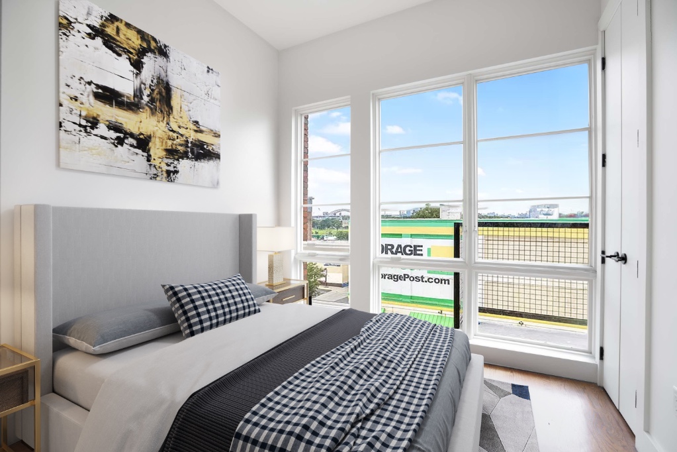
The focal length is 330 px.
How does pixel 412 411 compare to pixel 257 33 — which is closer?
pixel 412 411

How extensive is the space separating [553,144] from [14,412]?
3.84 meters

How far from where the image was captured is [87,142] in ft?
6.51

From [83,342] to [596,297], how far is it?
3344mm

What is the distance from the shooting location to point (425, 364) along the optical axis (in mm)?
1479

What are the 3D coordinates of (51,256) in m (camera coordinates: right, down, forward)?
(-1.45, 0.15, 1.67)

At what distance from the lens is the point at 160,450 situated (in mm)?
1127

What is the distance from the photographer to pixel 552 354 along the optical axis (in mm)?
2619

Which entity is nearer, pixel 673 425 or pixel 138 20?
pixel 673 425

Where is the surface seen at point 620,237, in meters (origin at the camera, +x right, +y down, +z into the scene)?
(1.76, 0.07, 2.05)

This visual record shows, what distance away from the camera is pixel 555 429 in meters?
1.91

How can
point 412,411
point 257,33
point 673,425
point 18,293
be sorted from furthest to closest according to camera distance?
point 257,33
point 18,293
point 673,425
point 412,411

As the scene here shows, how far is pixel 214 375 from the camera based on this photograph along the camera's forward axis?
1.33 meters

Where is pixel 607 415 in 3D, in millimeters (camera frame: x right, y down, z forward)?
(1666, 1176, 2043)

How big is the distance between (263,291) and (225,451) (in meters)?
1.59

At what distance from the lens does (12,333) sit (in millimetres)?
1721

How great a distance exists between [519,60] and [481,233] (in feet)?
4.78

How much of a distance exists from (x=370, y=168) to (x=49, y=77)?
7.94ft

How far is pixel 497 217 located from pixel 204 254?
2487mm

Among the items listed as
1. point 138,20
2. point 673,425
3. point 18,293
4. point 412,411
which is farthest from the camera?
point 138,20

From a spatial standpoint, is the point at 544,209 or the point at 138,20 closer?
the point at 138,20

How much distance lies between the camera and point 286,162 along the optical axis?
3.74m

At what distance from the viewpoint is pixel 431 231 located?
123 inches
